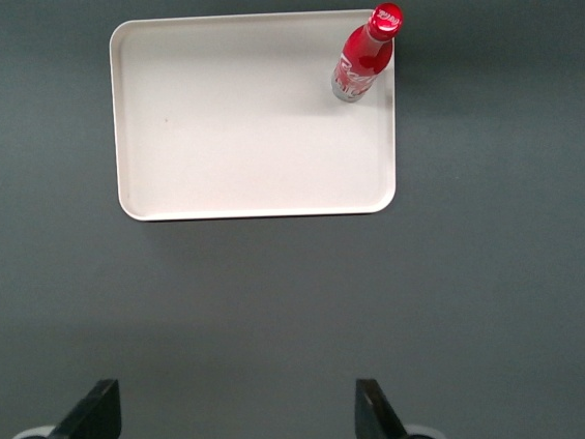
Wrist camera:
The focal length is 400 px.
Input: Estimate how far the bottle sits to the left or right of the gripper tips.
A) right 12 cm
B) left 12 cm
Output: A)
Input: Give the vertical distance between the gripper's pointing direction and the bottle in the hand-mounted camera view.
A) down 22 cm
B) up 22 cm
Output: B)
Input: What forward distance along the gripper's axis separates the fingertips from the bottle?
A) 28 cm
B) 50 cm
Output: A)
